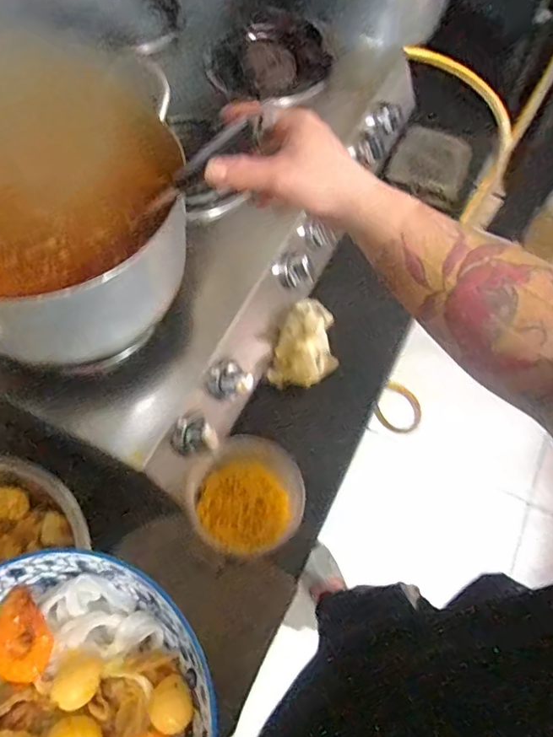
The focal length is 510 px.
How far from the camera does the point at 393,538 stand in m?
1.250

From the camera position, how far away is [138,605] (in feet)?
0.999

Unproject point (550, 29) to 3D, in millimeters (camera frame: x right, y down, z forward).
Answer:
(569, -709, 1188)

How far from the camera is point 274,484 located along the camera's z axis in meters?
0.629

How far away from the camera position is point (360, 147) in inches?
31.70

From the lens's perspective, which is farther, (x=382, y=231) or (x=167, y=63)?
(x=167, y=63)

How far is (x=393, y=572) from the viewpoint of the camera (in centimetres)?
125.0

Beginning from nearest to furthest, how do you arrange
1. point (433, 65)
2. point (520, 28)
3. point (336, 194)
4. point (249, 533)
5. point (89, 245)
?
point (336, 194)
point (89, 245)
point (249, 533)
point (433, 65)
point (520, 28)

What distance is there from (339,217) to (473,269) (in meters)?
0.103

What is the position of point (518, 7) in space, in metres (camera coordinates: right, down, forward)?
(0.518, -0.783, 1.224)

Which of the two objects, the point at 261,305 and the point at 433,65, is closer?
the point at 261,305

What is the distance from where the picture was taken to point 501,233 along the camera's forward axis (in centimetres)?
199.3

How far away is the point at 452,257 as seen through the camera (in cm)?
38.2

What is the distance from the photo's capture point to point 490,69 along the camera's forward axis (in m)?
1.392

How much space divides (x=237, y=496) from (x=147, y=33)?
80.3cm

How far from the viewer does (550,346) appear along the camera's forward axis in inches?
14.20

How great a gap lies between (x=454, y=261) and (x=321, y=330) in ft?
1.127

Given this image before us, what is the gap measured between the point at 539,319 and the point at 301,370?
0.366 metres

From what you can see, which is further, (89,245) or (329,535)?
(329,535)

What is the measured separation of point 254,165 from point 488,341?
216 millimetres

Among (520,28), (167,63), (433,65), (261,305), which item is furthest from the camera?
(520,28)

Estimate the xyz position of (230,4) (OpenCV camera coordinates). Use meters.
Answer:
(-0.084, -0.622, 0.912)

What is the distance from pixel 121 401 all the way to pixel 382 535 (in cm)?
83.2
